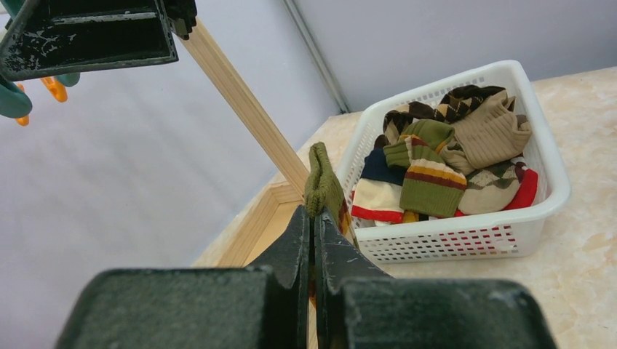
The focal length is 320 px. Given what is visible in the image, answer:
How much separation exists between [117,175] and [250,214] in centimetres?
27.9

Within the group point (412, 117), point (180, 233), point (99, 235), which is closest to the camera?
point (412, 117)

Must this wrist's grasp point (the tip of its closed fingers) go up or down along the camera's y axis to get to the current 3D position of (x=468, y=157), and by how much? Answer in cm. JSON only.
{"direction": "up", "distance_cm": 4.1}

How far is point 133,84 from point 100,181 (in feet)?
0.677

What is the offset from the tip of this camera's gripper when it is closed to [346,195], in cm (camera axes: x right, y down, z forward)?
(4.8, 1.2, 30.8)

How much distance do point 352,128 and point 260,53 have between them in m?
0.317

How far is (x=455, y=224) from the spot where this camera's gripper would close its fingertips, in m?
0.199

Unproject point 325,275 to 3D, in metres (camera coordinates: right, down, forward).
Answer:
(0.003, 0.024, 0.073)

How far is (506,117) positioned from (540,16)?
35.4 cm

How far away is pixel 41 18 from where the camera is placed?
0.477ft

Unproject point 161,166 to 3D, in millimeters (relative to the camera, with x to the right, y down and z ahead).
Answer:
(-330, -17, 680)

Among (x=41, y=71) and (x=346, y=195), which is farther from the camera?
(x=346, y=195)

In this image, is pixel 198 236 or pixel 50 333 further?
pixel 198 236

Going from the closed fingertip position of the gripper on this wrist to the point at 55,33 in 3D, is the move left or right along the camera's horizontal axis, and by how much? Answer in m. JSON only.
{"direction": "left", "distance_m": 0.125}

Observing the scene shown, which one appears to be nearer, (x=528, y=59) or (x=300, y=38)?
(x=528, y=59)

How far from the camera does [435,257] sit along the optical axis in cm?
37.9

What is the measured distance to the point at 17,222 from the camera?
0.529m

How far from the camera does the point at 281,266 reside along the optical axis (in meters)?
0.080

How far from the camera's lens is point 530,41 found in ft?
2.024

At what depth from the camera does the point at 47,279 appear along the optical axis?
0.556 metres

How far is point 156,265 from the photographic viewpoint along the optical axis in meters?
0.673

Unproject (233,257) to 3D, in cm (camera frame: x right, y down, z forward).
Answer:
(-14.6, 15.1, 57.5)

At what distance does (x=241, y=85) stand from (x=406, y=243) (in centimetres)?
35.4

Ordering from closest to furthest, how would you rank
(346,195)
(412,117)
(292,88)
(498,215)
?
(498,215), (346,195), (412,117), (292,88)

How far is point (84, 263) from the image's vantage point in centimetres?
59.0

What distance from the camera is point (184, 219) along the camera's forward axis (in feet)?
2.337

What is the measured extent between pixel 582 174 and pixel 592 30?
1.134ft
